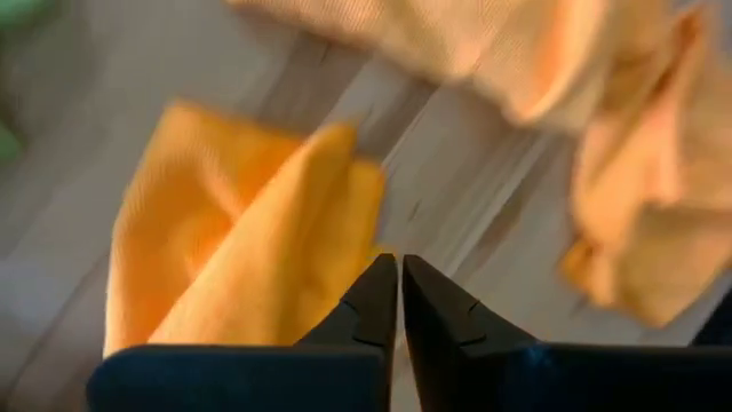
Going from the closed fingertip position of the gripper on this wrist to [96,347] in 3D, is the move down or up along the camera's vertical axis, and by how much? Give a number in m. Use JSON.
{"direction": "down", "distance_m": 0.061}

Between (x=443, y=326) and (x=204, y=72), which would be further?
(x=204, y=72)

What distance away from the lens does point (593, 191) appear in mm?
249

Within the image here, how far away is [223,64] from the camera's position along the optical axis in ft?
0.66

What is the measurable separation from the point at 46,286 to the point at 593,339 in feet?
1.22

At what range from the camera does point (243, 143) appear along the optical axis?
0.637ft

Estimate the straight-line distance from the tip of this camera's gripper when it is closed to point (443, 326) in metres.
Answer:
0.04

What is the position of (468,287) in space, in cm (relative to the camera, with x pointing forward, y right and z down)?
(25.9, 7.0, 5.5)

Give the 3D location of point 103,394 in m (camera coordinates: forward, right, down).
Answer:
(0.035, -0.025, 0.018)

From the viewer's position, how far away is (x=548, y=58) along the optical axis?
189 mm

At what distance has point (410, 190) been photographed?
0.24 metres

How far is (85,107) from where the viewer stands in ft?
0.62

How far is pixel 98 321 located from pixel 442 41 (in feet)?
0.81

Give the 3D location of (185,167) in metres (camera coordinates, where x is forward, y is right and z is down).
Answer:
(0.187, -0.093, -0.021)

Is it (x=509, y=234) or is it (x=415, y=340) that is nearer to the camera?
(x=415, y=340)

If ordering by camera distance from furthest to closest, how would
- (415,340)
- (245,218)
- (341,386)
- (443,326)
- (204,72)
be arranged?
(204,72) → (245,218) → (415,340) → (443,326) → (341,386)

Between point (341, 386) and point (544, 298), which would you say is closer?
point (341, 386)

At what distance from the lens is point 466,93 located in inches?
9.20

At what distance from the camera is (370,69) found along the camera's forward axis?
0.22 m

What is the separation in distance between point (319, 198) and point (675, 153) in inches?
8.98

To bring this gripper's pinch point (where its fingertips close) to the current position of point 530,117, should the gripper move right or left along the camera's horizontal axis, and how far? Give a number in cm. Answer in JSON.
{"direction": "right", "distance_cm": 8.2}

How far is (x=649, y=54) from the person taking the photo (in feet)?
0.79

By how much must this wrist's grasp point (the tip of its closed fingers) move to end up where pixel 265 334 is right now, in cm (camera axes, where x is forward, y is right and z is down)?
(6.2, -5.8, 3.9)

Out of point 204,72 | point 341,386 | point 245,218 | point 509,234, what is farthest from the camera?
point 509,234

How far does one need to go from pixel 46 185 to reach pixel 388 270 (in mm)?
202

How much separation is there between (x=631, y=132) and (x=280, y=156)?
9.04 inches

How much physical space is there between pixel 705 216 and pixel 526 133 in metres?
0.15
